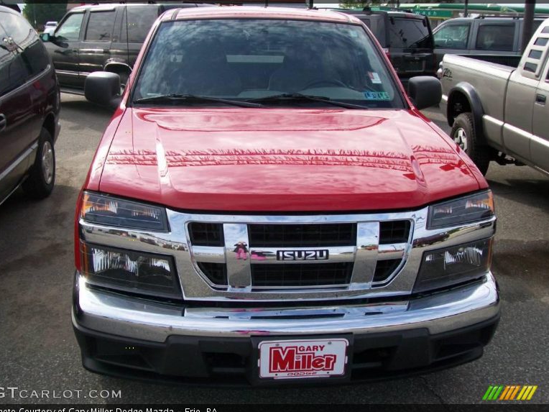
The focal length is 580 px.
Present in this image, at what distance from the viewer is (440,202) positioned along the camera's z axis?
91.7 inches

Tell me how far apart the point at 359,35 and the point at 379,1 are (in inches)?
1164

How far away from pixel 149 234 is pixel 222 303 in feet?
1.25

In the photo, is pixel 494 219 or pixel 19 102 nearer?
pixel 494 219

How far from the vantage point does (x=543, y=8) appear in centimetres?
3094

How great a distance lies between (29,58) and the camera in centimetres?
523

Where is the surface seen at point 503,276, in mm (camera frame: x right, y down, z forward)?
(1610, 495, 4122)

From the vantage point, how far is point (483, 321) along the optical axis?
2.36 meters

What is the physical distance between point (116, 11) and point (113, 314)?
30.2ft

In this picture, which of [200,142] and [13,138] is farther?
[13,138]

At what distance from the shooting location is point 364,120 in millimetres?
3065

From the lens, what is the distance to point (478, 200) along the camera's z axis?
2431 millimetres

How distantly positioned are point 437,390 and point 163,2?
953 centimetres

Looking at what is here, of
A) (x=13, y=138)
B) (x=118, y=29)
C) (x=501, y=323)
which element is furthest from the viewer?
(x=118, y=29)

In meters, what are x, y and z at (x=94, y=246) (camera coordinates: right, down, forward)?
(-0.70, 0.16, 2.27)

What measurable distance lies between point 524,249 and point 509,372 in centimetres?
195

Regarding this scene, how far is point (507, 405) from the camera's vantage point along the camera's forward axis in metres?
2.70

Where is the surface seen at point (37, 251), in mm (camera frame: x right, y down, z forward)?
(-1795, 343, 4408)

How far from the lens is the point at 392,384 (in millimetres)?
2819

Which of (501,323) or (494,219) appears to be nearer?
(494,219)

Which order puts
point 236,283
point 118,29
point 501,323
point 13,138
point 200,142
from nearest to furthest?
point 236,283
point 200,142
point 501,323
point 13,138
point 118,29

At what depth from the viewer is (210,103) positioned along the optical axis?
10.5 feet

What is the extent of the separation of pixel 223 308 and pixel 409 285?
2.40ft
